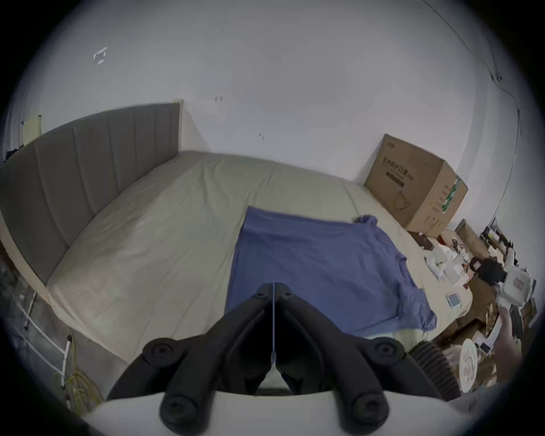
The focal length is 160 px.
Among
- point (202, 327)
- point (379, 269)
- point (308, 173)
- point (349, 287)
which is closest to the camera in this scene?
point (202, 327)

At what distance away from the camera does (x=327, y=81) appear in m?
0.761

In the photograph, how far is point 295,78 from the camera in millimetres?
757

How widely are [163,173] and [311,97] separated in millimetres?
995

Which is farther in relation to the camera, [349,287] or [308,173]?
[308,173]

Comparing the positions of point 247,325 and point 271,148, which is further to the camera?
point 271,148

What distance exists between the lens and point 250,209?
1.871 feet

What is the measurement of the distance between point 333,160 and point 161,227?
114.7 cm

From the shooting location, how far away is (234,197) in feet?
2.033

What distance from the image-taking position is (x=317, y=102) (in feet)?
2.803

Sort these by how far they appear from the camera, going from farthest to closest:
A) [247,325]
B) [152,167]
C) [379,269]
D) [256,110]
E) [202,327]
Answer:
[256,110] → [152,167] → [379,269] → [202,327] → [247,325]

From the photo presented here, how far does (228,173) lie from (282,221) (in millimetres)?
451

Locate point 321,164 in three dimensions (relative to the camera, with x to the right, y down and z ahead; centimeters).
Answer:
(35.9, -40.4, 112.4)

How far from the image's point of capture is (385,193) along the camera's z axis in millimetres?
967

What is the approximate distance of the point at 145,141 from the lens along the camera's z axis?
1.830ft

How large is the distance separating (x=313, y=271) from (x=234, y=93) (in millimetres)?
1068

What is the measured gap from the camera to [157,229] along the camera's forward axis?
0.397 meters

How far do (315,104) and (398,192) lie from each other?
0.792 m

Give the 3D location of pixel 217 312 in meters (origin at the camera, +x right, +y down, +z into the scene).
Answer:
(-0.107, 0.183, 0.268)

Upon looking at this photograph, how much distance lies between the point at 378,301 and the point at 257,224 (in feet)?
1.410

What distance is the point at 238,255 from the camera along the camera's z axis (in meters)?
0.397

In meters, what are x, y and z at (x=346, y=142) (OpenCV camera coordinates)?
(0.539, -0.558, 1.021)

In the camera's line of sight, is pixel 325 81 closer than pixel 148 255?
No
